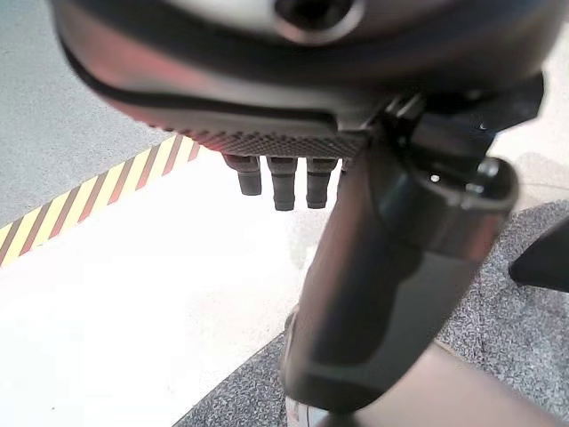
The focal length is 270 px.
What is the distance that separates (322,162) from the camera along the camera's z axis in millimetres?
131

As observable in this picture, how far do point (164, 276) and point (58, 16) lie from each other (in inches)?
19.94

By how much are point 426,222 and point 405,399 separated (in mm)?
58

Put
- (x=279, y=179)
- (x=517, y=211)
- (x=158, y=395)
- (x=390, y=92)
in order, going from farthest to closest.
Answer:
(x=517, y=211) → (x=158, y=395) → (x=279, y=179) → (x=390, y=92)

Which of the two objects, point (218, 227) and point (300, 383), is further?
point (218, 227)

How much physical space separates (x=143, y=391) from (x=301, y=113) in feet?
1.744

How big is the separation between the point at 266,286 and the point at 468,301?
0.367m

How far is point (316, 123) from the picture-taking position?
0.065m

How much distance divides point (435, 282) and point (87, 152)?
0.735 m

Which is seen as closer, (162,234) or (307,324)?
(307,324)

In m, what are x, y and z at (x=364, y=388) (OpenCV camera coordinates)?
(0.021, 0.052, 0.086)

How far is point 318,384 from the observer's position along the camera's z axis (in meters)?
0.091

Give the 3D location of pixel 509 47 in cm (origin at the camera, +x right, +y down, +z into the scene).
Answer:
(3.7, -3.1, 4.7)

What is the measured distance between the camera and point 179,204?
1.795 ft

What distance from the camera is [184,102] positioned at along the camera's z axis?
6.1 cm

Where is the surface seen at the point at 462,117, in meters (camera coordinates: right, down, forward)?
(0.034, -0.022, 0.056)

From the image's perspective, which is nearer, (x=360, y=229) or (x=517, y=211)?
(x=360, y=229)

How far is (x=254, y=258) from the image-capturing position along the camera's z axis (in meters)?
0.510

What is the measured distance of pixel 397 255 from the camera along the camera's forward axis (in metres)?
0.061

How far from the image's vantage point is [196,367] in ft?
1.464

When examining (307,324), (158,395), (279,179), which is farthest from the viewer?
(158,395)

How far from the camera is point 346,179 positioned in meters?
0.072

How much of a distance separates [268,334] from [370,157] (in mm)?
460
